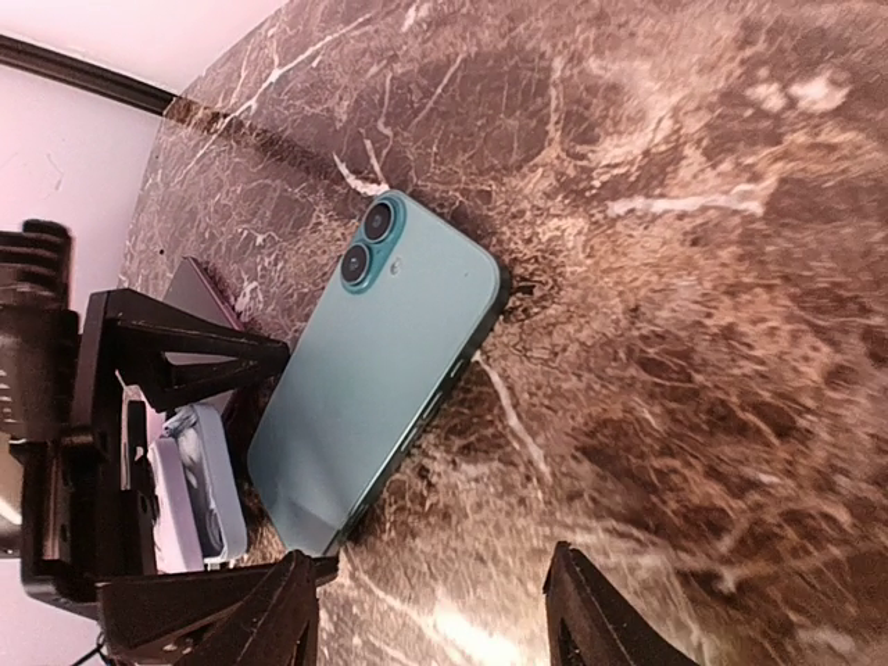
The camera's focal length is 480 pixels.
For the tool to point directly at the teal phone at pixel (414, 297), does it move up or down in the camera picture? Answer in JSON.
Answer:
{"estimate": "up"}
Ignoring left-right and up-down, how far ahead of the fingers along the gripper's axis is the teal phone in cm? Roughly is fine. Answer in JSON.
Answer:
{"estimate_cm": 8}
